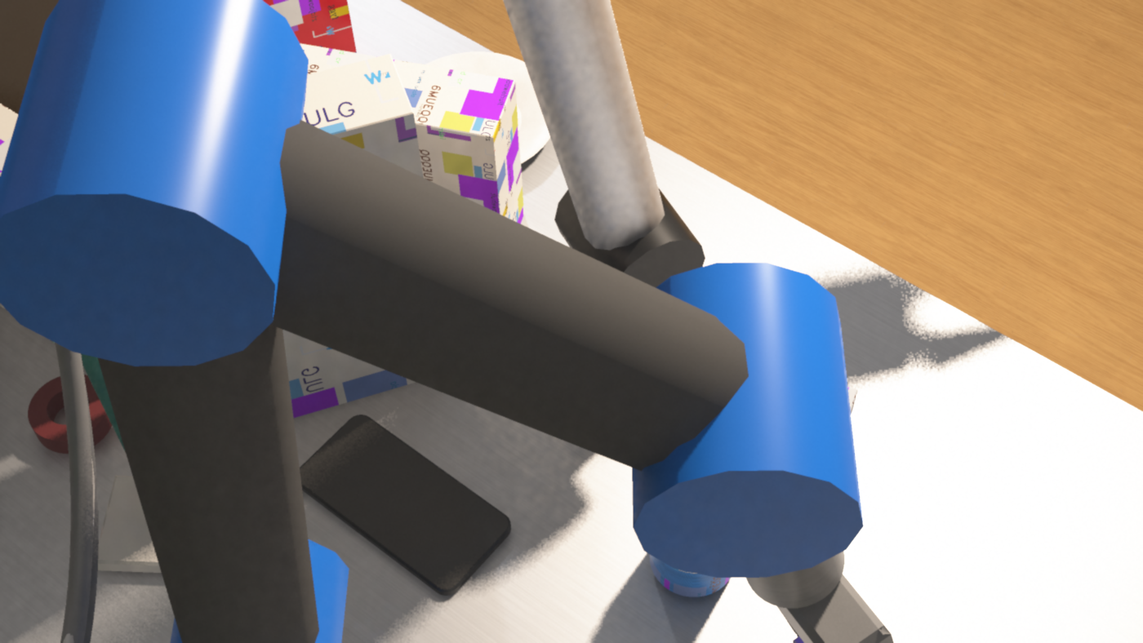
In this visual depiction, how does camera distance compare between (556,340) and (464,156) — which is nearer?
(556,340)

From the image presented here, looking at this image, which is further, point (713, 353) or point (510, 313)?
point (713, 353)

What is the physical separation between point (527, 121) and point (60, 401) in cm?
45.4

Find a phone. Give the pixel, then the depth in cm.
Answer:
[404,504], 113.2 cm

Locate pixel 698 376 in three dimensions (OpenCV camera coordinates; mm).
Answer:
(53, 23, 648)

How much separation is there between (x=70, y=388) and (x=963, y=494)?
0.629 meters

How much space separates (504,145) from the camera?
1177mm

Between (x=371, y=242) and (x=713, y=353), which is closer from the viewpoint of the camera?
(x=371, y=242)

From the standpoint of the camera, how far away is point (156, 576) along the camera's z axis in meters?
1.112

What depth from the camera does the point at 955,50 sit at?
226.2cm

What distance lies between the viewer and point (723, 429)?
0.649 metres

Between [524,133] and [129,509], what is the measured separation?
1.518 feet

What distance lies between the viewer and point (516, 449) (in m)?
1.168

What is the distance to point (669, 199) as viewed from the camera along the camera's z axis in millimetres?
1307

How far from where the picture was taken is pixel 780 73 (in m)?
2.243

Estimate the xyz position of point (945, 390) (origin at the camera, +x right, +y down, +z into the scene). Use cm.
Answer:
(28.7, 5.3, 119.1)

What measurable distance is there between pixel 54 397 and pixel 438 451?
296 mm

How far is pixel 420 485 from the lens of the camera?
114.2 cm
